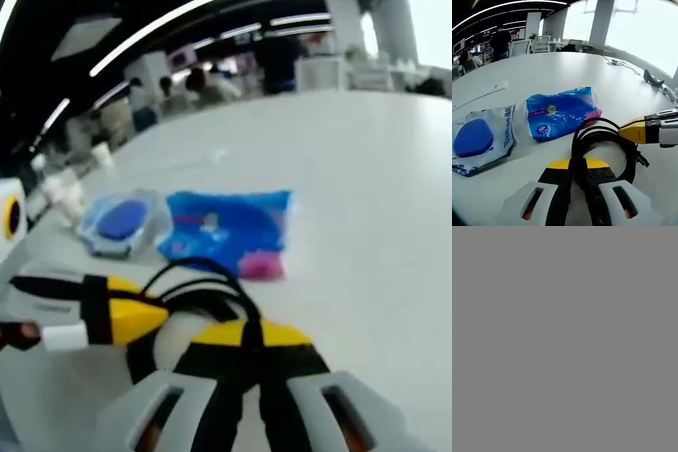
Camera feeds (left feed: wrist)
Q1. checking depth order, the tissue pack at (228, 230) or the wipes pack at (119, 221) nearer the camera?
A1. tissue pack

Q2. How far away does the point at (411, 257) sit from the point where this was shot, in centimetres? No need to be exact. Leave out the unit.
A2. 13

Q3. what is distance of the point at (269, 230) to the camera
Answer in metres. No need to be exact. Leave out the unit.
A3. 0.18

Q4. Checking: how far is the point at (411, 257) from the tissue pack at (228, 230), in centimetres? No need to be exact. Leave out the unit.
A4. 17

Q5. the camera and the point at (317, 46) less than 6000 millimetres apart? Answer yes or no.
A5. yes

